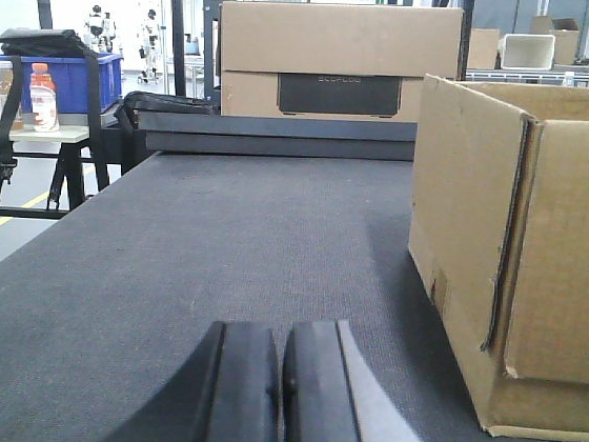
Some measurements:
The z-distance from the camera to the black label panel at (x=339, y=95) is 995 mm.
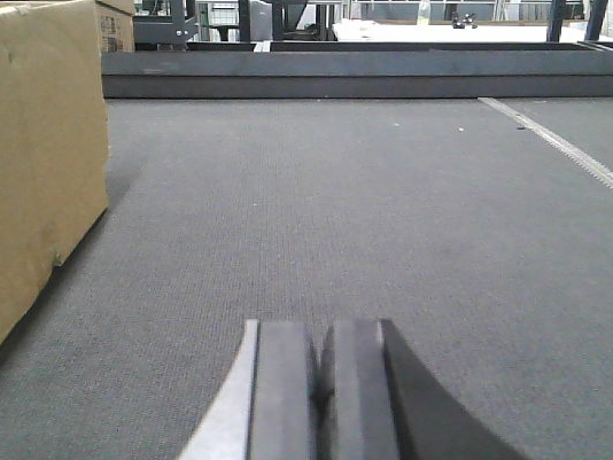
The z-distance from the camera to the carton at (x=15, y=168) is 364 mm.
